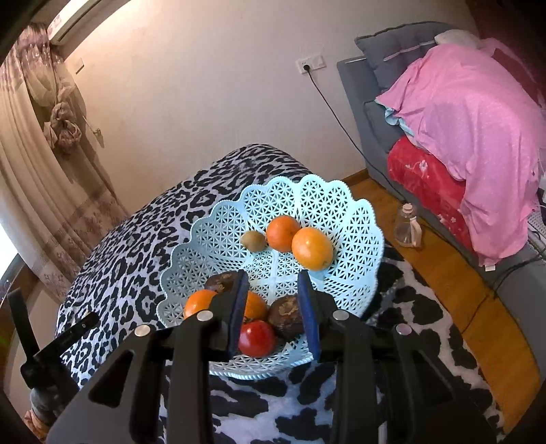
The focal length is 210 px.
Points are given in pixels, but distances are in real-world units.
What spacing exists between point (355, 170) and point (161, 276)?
4.915 ft

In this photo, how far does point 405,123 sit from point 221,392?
1.21 meters

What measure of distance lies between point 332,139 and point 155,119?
113.7cm

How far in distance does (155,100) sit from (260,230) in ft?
3.98

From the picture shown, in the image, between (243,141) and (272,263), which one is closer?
(272,263)

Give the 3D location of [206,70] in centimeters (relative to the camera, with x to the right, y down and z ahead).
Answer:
(-36.8, -88.0, 92.5)

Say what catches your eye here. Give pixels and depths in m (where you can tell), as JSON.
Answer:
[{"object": "small brown fruit", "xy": [253, 240], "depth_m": 0.236}, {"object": "small clear jug", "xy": [405, 226]}, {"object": "red tomato", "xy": [256, 337], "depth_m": 0.133}, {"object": "light blue lattice basket", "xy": [317, 202], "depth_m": 0.229}, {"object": "pink blanket", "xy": [478, 113]}]

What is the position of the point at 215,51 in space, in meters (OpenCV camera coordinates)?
(-0.313, -0.991, 0.867)

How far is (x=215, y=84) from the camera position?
3.230 ft

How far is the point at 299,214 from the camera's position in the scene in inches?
9.63

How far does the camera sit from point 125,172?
44.76 inches

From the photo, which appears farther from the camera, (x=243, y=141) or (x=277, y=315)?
(x=243, y=141)

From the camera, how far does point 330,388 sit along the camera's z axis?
10.8 cm

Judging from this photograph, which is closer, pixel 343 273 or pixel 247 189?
pixel 343 273

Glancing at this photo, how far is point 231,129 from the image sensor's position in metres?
1.15

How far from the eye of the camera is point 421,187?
2.768ft

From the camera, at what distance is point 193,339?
0.06 m

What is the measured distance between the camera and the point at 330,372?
0.391ft
